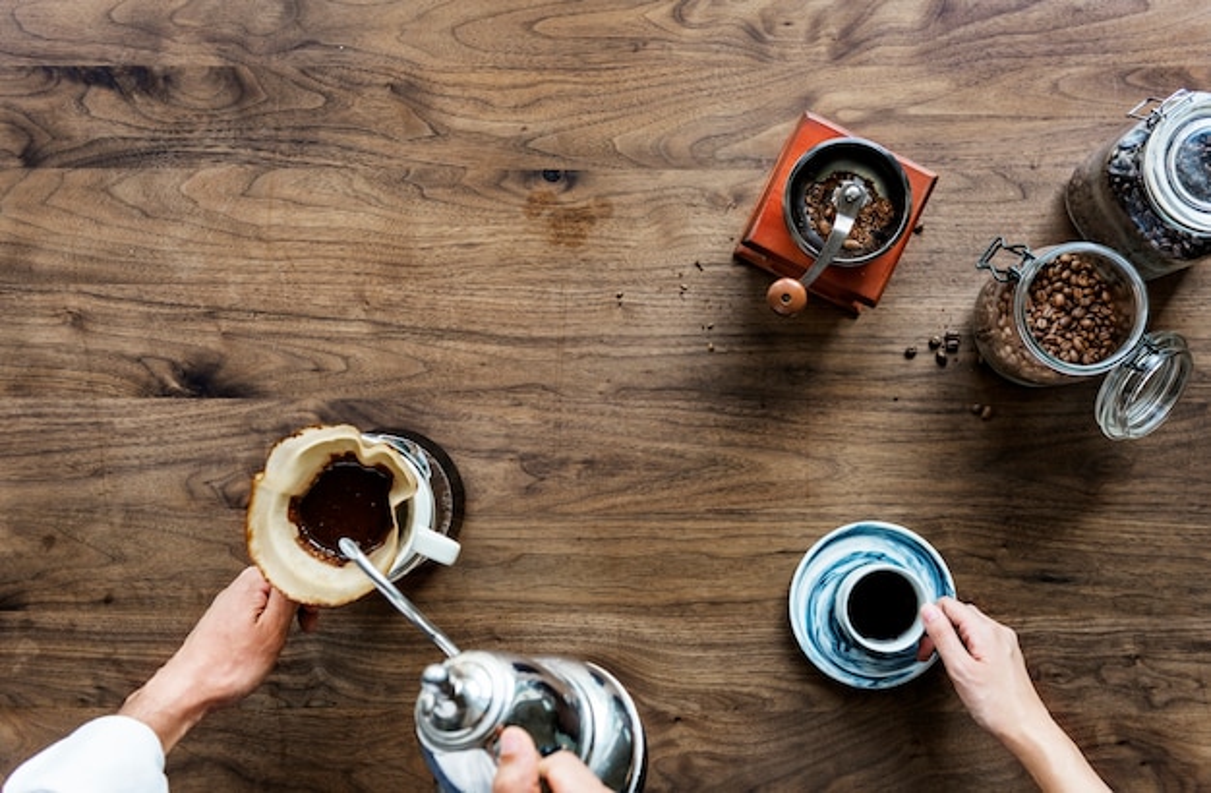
(1) Between the grinder red wooden box @ (794, 258) and the manual coffee grinder @ (842, 213), how far is it? Measure in millimeters.
Solution: Approx. 84mm.
(2) Give me the range from the camera to the glass jar with coffee beans @ (1080, 331). Measure in millimeters.
Solution: Approx. 1061mm.
(3) width of the glass jar with coffee beans @ (1080, 331)? Measure in millimeters.
Solution: Approx. 118mm.
(4) The length of the glass jar with coffee beans @ (1080, 331) is what? Measure in millimeters.
Solution: Approx. 188mm.
(5) width check, the manual coffee grinder @ (842, 213) vs 90mm: is it wider
Solution: Yes.
(6) Is the breadth of the blue and white saucer @ (825, 596) smaller than 50mm?
Solution: No.
